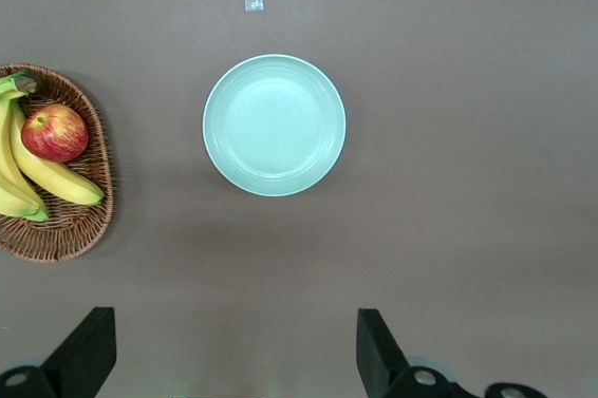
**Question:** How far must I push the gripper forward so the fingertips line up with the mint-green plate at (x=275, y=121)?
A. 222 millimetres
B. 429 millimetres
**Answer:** B

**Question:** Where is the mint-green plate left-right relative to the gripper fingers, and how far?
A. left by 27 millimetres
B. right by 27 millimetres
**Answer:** B

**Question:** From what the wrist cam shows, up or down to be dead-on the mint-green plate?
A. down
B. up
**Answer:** B

